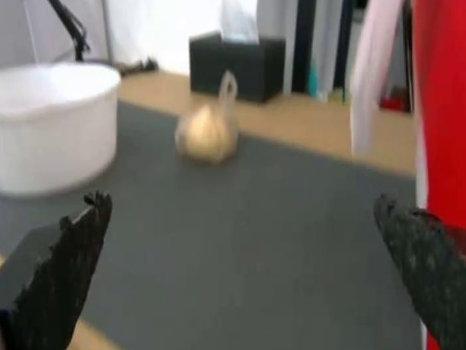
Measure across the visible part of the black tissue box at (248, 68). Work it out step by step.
True size ~ 22.3 cm
Edges: (190, 63), (283, 71)
Apparent size = sqrt((283 - 190)**2 + (71 - 63)**2) = 93 px
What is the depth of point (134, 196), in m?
0.442
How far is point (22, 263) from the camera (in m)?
0.084
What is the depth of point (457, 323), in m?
0.086
